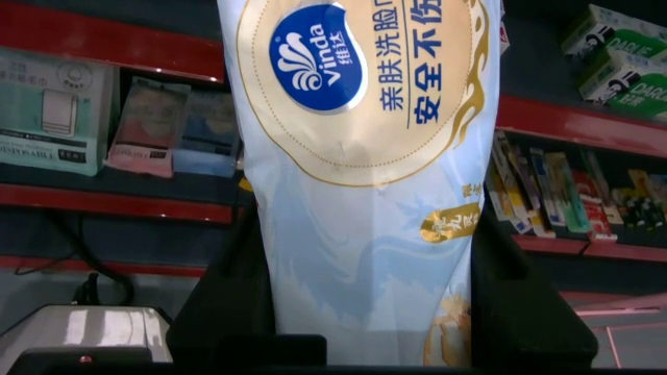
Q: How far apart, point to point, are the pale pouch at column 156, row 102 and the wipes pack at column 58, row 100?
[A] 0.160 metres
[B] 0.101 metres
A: A
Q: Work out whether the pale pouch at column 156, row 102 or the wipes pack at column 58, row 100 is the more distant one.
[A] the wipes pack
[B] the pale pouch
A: B
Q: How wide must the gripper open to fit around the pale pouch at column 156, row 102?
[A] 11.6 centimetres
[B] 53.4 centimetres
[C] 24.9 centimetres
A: A
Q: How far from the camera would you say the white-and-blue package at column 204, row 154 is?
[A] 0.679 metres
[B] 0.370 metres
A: A
